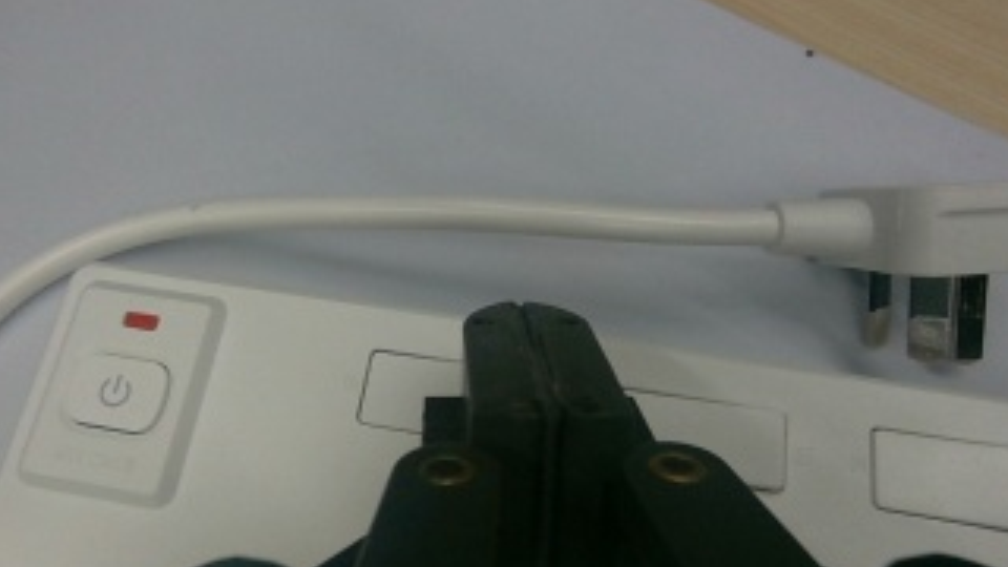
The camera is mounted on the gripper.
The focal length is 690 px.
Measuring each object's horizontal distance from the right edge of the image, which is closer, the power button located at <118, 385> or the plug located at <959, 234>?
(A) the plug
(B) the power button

A

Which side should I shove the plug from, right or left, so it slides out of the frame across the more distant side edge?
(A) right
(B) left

A

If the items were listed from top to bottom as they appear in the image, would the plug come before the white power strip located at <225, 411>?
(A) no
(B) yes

B

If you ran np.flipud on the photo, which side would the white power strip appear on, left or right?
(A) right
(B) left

B

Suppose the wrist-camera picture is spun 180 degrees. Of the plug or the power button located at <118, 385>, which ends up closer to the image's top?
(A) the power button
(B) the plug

A

